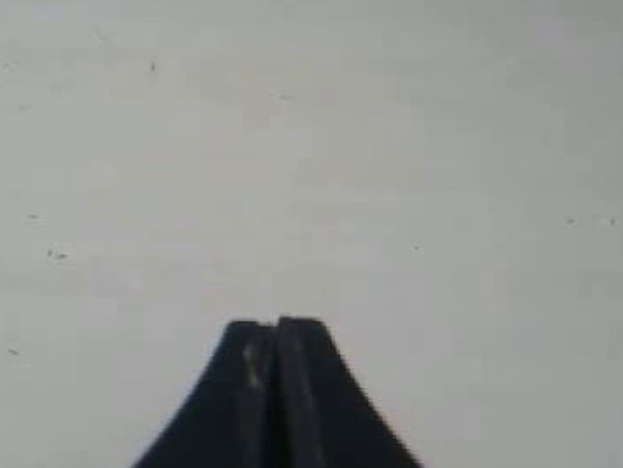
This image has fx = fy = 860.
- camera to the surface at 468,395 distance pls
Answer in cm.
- ~34.3 centimeters.
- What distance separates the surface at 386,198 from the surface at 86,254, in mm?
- ~149 millimeters.
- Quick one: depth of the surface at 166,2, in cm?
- ~59.3 centimeters.
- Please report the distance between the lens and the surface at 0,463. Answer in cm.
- ~30.8 centimeters.
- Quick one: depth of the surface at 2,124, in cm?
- ~46.7 centimeters.
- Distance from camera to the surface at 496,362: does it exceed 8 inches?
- Yes.
